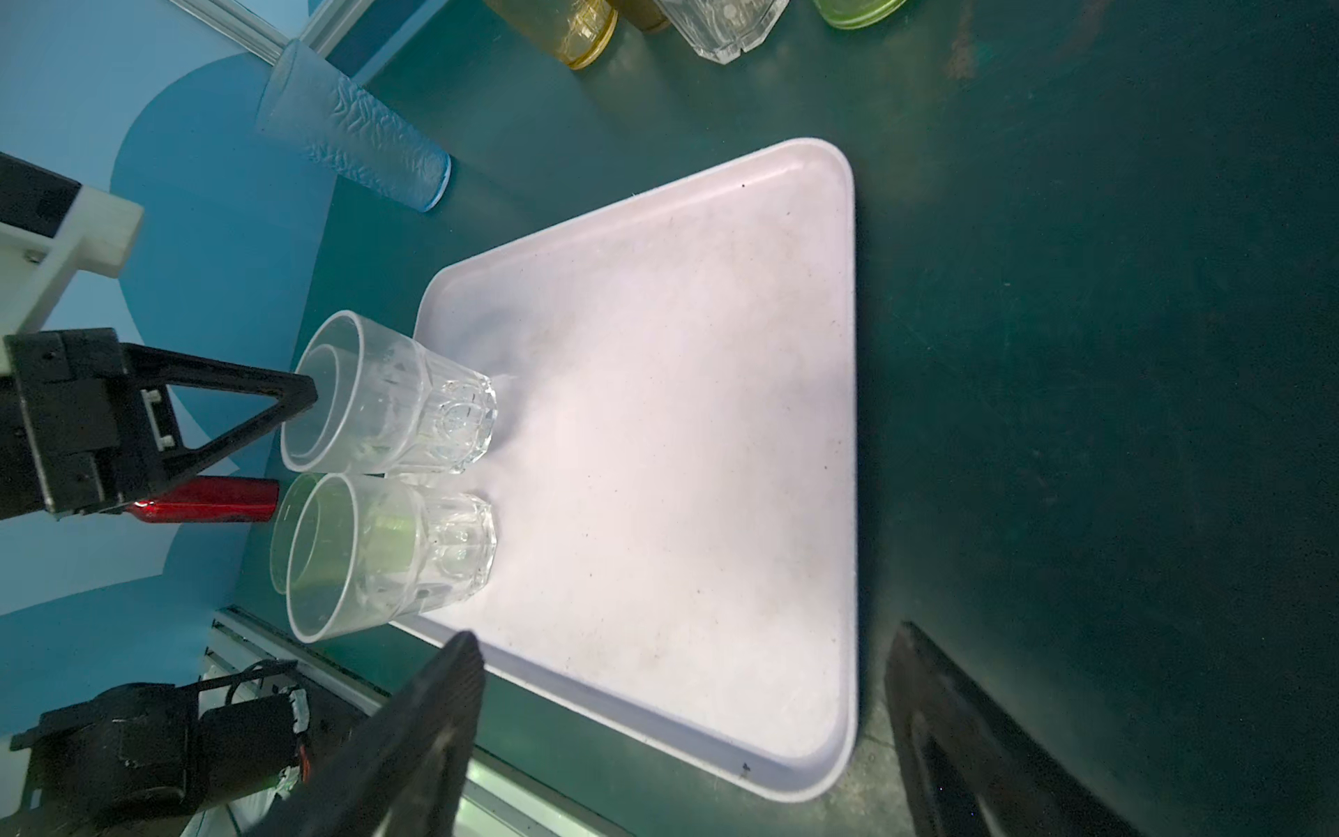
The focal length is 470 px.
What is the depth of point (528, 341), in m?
0.34
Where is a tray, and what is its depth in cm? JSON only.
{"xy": [657, 326], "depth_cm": 27.4}
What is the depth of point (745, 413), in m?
0.23
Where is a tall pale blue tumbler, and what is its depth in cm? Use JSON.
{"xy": [318, 111], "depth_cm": 39.1}
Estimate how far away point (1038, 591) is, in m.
0.16
